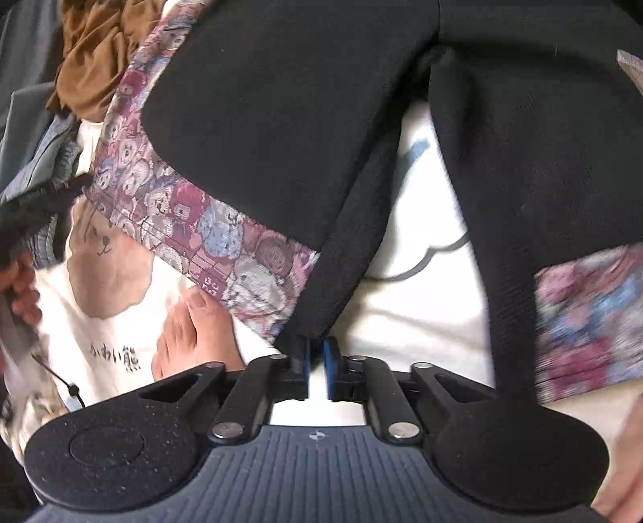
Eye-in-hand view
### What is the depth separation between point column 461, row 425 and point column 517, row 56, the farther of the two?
6.1 centimeters

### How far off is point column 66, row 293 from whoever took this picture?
29.3 centimeters

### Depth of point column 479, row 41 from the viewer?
12.1 centimeters

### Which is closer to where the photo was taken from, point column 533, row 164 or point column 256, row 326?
point column 533, row 164

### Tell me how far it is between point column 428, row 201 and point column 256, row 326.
12.3 centimeters

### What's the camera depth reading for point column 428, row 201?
14.2 centimeters

